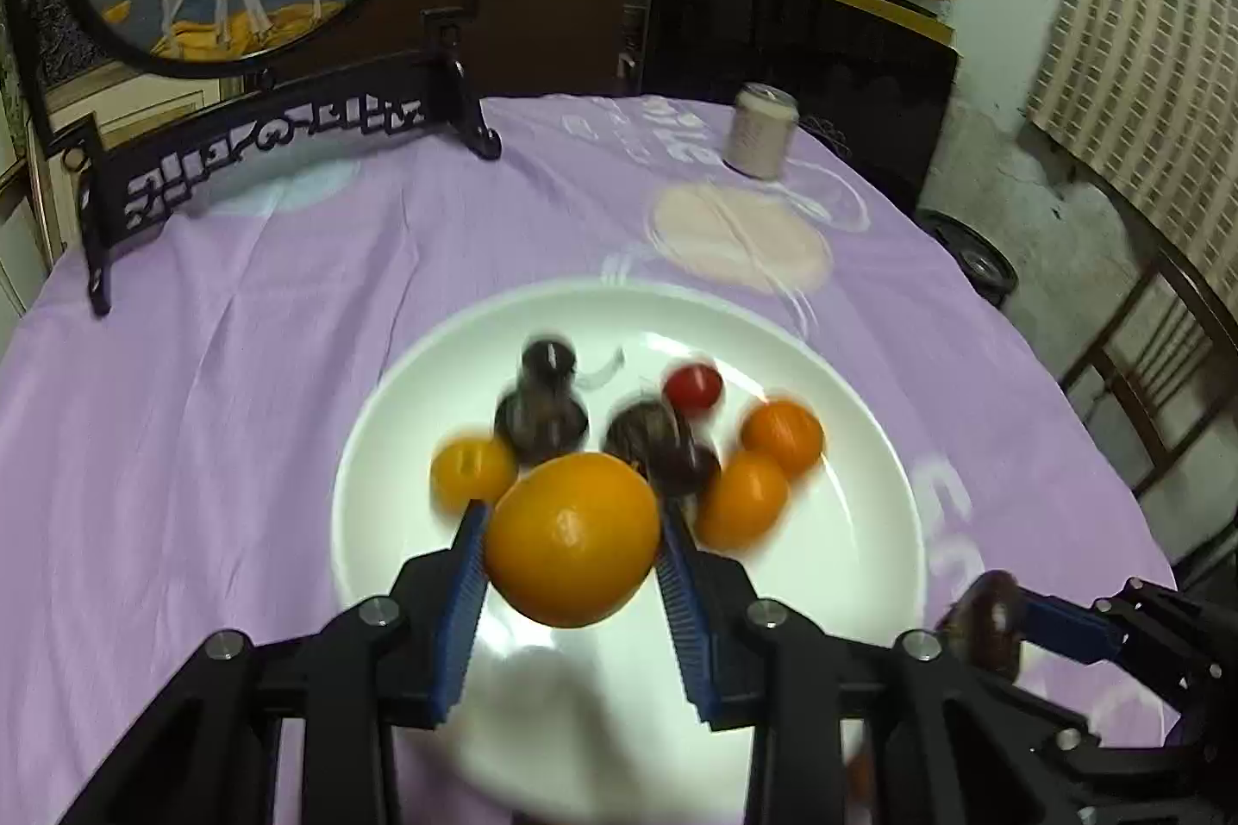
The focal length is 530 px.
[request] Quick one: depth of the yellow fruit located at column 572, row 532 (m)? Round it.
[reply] Around 0.10 m
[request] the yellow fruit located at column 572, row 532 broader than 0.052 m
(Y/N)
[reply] N
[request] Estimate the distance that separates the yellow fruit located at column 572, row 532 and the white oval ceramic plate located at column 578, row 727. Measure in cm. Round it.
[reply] Around 12 cm
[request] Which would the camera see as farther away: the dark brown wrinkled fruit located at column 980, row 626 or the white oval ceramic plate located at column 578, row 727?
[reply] The white oval ceramic plate
